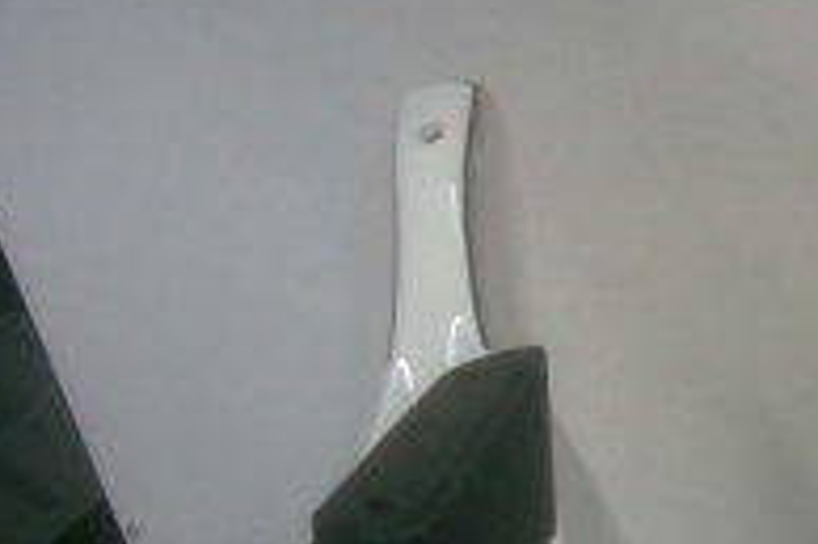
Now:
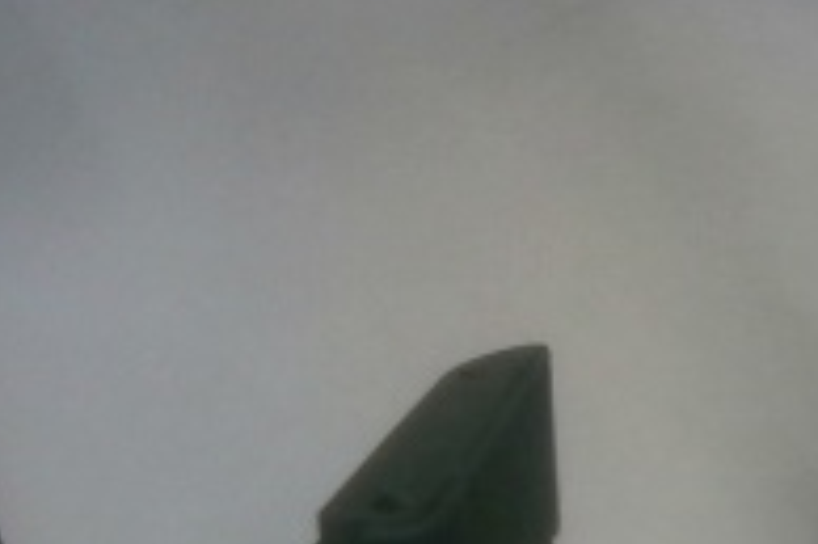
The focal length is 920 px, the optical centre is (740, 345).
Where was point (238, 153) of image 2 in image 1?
[336, 97]
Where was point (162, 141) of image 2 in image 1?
[253, 78]
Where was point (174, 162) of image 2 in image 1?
[268, 101]
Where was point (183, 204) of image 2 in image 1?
[279, 148]
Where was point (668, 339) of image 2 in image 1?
[799, 323]
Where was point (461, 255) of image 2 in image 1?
[581, 221]
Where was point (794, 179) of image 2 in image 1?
out of view
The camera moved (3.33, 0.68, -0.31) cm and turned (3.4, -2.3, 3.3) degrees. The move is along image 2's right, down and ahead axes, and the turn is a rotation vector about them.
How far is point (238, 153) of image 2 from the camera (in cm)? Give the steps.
Match in image 1: (336, 97)
Lens distortion: small
Without the rotation = (336, 97) rotated by (-3.4, 2.3, -3.3) degrees = (373, 180)
Disparity in x = 373 - 238 = 135 px
Pixels from centre = 373 - 740 = -367 px
Depth = (focal length · move right - pixels from centre · move ahead) / disparity = (920 · 3.33 - (-367) · (-0.31)) / 135 = (3063.6 - 113.77) / 135 = 2949.83 / 135 = 21.9 cm
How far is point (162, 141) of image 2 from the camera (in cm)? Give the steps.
Match in image 1: (253, 78)
Lens distortion: small
Without the rotation = (253, 78) rotated by (-3.4, 2.3, -3.3) degrees = (293, 167)
Disparity in x = 293 - 162 = 131 px
Pixels from centre = 293 - 740 = -447 px
Depth = (focal length · move right - pixels from centre · move ahead) / disparity = (920 · 3.33 - (-447) · (-0.31)) / 131 = (3063.6 - 138.57) / 131 = 2925.03 / 131 = 22.3 cm
